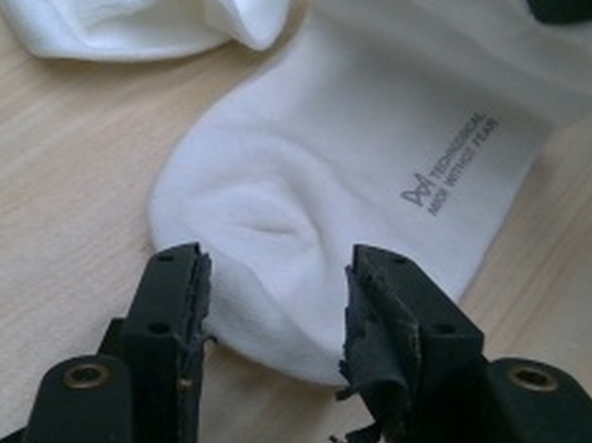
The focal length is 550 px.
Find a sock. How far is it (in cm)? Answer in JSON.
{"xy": [96, 11], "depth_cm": 15.3}
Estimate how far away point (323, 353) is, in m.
0.112
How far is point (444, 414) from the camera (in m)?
0.070
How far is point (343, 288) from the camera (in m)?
0.115
